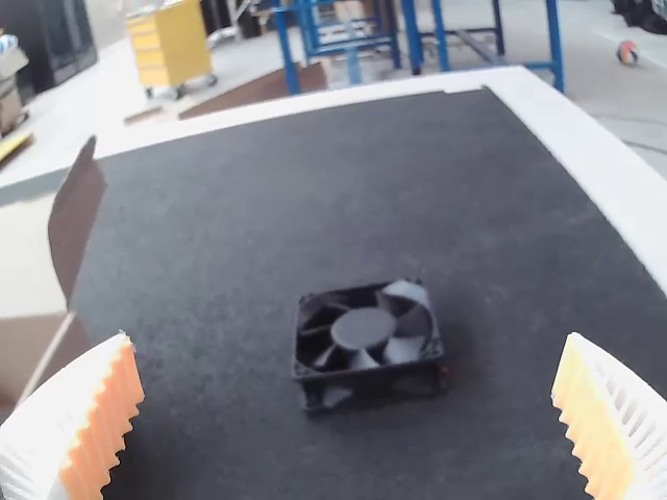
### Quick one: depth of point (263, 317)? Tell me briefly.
Looks like 46.0 cm.

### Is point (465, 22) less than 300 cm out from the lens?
no

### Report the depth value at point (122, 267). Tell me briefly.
Roughly 57.9 cm from the viewpoint.

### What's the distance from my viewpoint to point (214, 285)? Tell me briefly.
Looks like 51.4 cm.

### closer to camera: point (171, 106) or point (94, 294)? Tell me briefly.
Closer: point (94, 294)

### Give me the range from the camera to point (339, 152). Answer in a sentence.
It's about 74.4 cm away.

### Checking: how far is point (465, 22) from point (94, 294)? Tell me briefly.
Estimated: 560.0 cm.

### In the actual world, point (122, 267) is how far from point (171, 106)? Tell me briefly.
~459.2 cm

